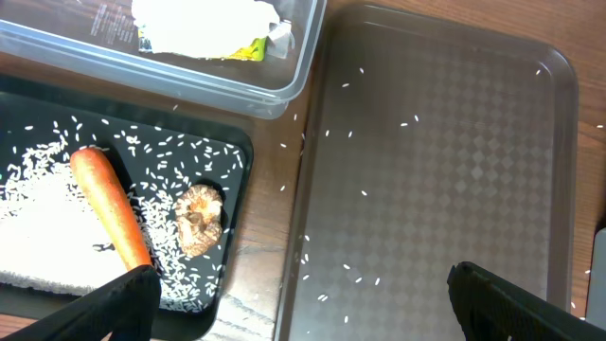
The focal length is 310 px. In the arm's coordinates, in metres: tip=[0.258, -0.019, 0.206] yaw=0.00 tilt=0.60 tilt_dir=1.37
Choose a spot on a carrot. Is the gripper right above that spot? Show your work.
Carrot: at (93, 171)
Going straight down, the gripper lands at: (275, 231)
Gap right in the picture ≈ -0.160 m
Gap up in the picture ≈ 0.052 m
Picture right, in the arm's axes = (cos(yaw), sin(yaw)) = (cos(0.00), sin(0.00)) = (1.000, 0.000)
Picture up, in the arm's axes = (-sin(yaw), cos(yaw)) = (0.000, 1.000)
Move = gap right * picture right + gap up * picture up = -0.160 * (1.000, 0.000) + 0.052 * (0.000, 1.000) = (-0.160, 0.052) m
Goal = tip + move = (0.258, -0.019) + (-0.160, 0.052) = (0.098, 0.033) m
Length of the move = sqrt((-0.160)^2 + 0.052^2) = 0.168 m
Lined up (within 0.02 m)? 0.168 >= 0.02, so no
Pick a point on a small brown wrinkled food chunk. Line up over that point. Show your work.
Small brown wrinkled food chunk: at (199, 203)
Going straight down, the gripper lands at: (275, 231)
Gap right in the picture ≈ -0.071 m
Gap up in the picture ≈ 0.026 m
Picture right, in the arm's axes = (cos(yaw), sin(yaw)) = (cos(0.00), sin(0.00)) = (1.000, 0.000)
Picture up, in the arm's axes = (-sin(yaw), cos(yaw)) = (0.000, 1.000)
Move = gap right * picture right + gap up * picture up = -0.071 * (1.000, 0.000) + 0.026 * (0.000, 1.000) = (-0.071, 0.026) m
Goal = tip + move = (0.258, -0.019) + (-0.071, 0.026) = (0.187, 0.007) m
Length of the move = sqrt((-0.071)^2 + 0.026^2) = 0.076 m
Lined up before the move (within 0.02 m)? 0.076 >= 0.02, so no
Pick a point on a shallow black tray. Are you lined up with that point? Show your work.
Shallow black tray: at (434, 192)
Going straight down, the gripper lands at: (275, 231)
Gap right in the picture ≈ 0.167 m
Gap up in the picture ≈ 0.040 m
Picture right, in the arm's axes = (cos(yaw), sin(yaw)) = (cos(0.00), sin(0.00)) = (1.000, 0.000)
Picture up, in the arm's axes = (-sin(yaw), cos(yaw)) = (0.000, 1.000)
Move = gap right * picture right + gap up * picture up = 0.167 * (1.000, 0.000) + 0.040 * (0.000, 1.000) = (0.167, 0.040) m
Goal = tip + move = (0.258, -0.019) + (0.167, 0.040) = (0.425, 0.021) m
Length of the move = sqrt(0.167^2 + 0.040^2) = 0.172 m
Lined up (within 0.02 m)? 0.172 >= 0.02, so no
